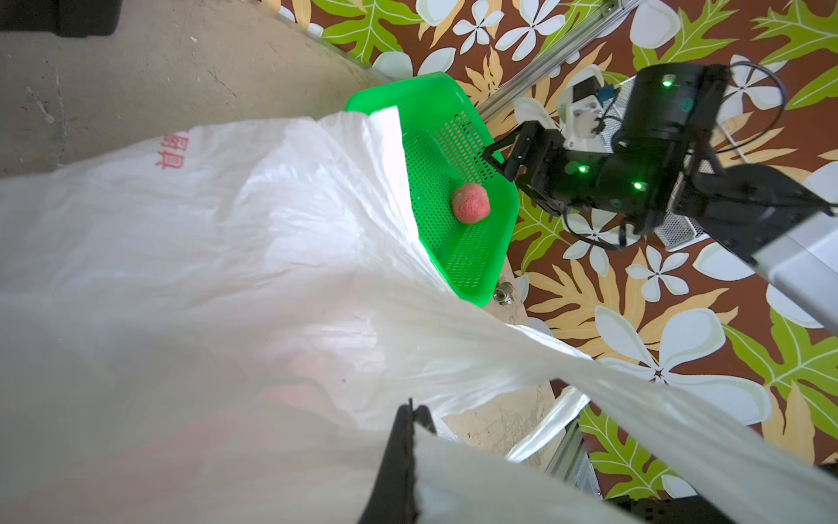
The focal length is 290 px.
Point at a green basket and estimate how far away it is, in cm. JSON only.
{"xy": [446, 137], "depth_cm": 57.5}
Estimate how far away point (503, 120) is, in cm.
77.4
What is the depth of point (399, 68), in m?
0.590
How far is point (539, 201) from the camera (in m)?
0.377
